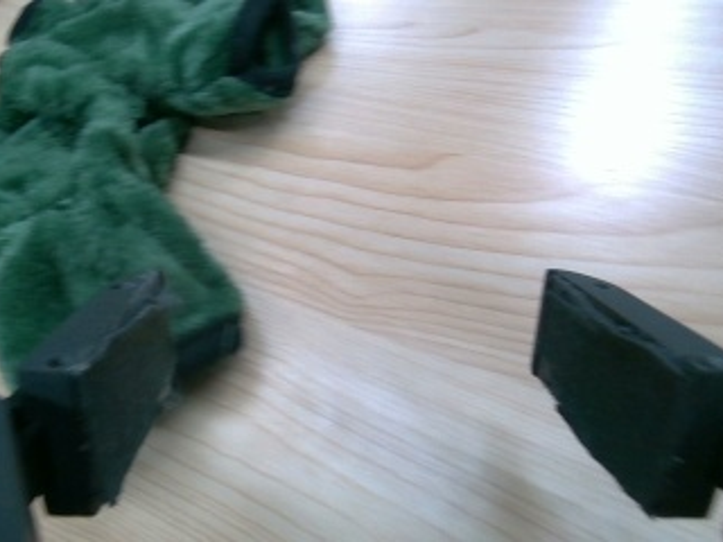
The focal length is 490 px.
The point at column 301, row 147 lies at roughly 203 millimetres from the camera.
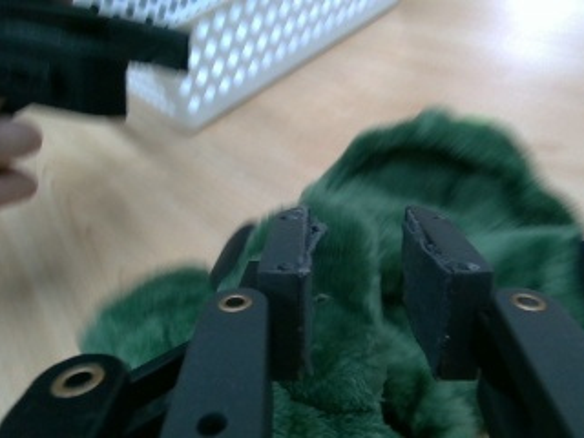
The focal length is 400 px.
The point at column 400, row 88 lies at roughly 301 millimetres from the camera.
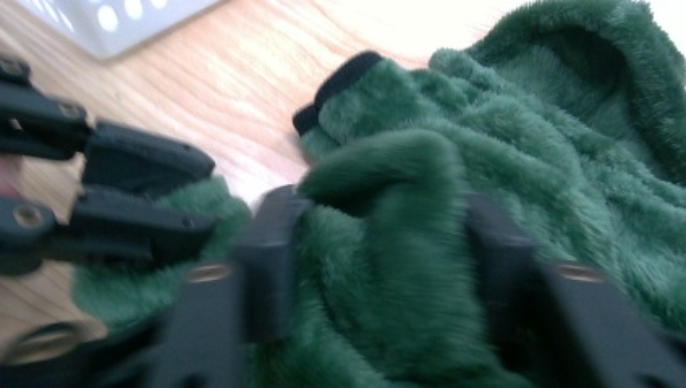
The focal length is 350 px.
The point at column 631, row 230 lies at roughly 105 millimetres from the camera.
